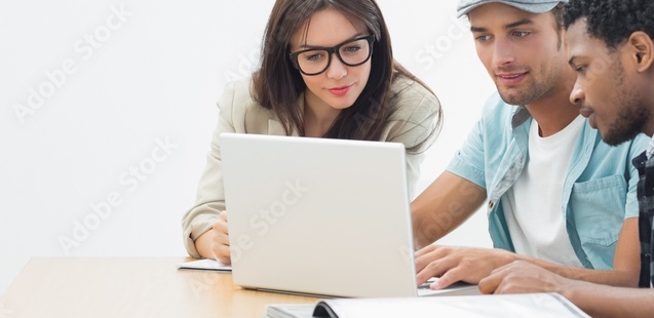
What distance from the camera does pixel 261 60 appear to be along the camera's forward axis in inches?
87.1

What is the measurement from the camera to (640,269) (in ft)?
5.10

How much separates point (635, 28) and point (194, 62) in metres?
1.75

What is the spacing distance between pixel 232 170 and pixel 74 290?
38cm

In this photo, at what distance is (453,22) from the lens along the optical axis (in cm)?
297

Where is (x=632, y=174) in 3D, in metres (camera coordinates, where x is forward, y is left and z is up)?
(1.71, -0.55, -0.03)

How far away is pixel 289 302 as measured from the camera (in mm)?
1538

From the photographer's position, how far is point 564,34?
1.73 metres

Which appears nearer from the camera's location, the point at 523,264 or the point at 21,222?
the point at 523,264

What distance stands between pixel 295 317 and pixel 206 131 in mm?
1701

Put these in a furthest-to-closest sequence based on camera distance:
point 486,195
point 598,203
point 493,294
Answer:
point 486,195, point 598,203, point 493,294

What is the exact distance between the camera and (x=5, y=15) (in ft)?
9.40

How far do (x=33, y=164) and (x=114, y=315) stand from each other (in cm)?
154

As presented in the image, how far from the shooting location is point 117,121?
9.60 ft

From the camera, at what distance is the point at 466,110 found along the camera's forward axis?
9.90 feet

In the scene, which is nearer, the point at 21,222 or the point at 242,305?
the point at 242,305

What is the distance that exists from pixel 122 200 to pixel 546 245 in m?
1.53

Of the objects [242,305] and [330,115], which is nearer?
[242,305]

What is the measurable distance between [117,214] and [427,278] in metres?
1.63

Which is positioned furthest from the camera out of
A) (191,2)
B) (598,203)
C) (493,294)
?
(191,2)

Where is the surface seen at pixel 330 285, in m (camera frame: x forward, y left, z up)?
(1.52, -0.01, -0.20)

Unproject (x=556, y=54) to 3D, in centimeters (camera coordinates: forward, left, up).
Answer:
(186, -45, 20)

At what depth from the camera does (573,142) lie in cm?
186
